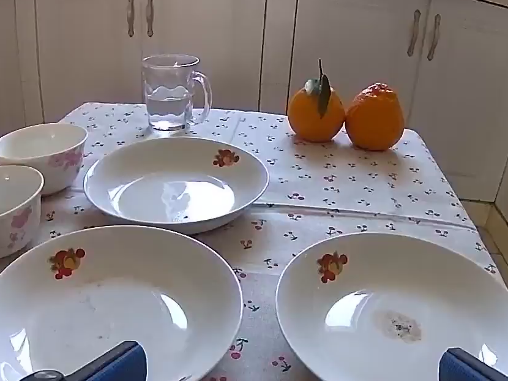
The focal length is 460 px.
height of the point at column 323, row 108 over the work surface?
~2.2 inches
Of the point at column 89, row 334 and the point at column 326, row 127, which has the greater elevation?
the point at column 326, row 127
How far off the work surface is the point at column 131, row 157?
~1.0 inches
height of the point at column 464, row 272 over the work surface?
~1.0 inches
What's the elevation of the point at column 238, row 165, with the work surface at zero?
~0.9 inches
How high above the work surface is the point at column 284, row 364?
~0.0 inches
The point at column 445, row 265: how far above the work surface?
~1.0 inches
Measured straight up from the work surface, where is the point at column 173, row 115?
~1.0 inches
